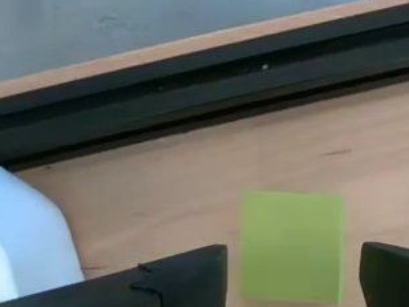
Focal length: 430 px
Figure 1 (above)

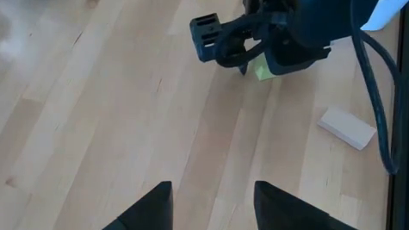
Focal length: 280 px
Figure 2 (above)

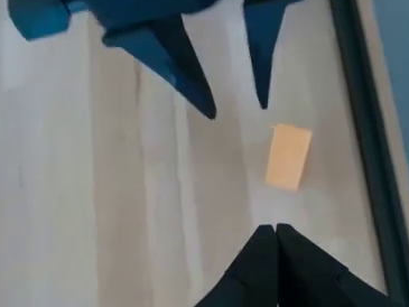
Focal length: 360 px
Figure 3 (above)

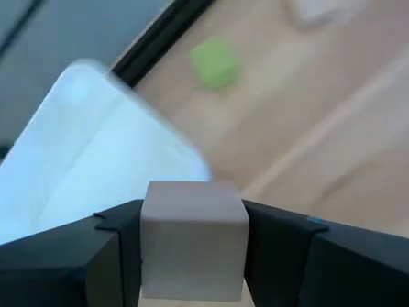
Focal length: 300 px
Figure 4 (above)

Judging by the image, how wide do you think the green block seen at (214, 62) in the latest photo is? Approximately 34 millimeters.
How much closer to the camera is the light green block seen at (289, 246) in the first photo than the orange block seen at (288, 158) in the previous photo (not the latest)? 201 millimeters.
